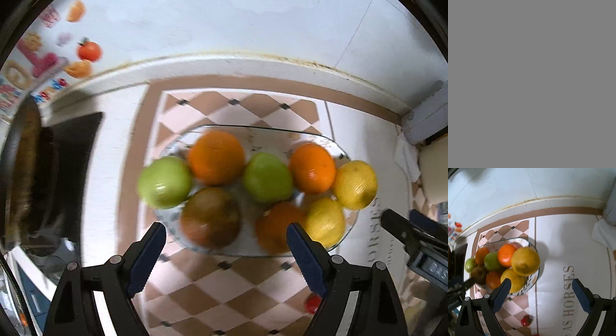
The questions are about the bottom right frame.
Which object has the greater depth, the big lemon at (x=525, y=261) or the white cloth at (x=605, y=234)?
white cloth
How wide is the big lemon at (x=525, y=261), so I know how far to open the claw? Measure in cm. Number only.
6.1
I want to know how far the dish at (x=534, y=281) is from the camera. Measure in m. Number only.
0.179
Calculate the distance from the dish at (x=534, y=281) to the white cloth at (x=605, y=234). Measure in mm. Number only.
248
